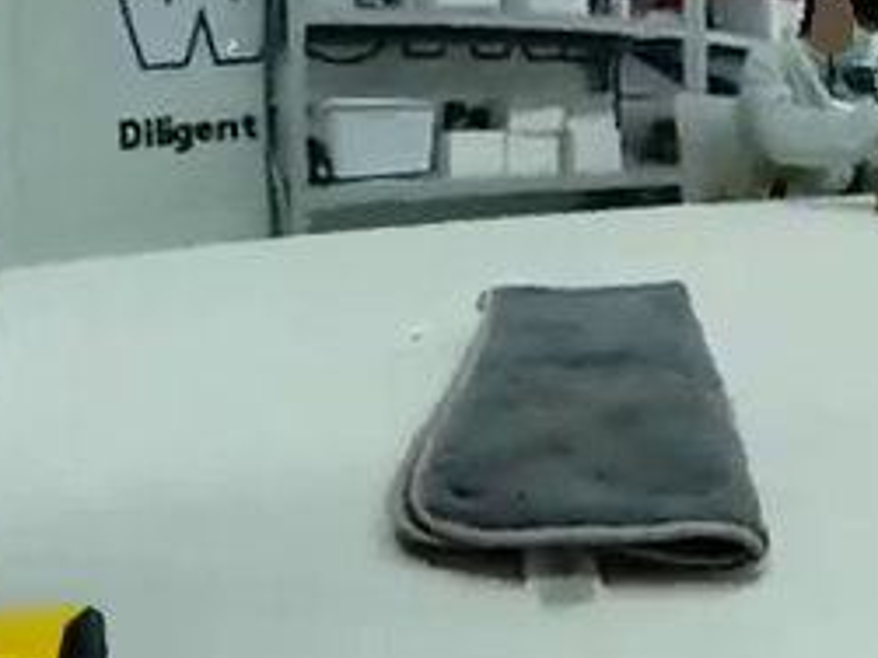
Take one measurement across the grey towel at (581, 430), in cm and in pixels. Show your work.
Real size ≈ 16.5 cm
Edge pixels: (421, 430), (736, 430)
Size in the image = 736 - 421 = 315 px
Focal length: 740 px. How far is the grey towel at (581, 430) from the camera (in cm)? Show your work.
Distance from the camera = focal length · real size / size in the image = 740 · 16.5 / 315 = 38.8 cm
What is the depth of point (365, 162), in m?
2.474
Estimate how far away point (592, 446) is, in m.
0.356
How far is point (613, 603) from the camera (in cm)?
27.7
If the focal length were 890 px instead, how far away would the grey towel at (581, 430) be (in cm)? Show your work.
Distance from the camera = focal length · real size / size in the image = 890 · 16.5 / 315 = 46.6 cm
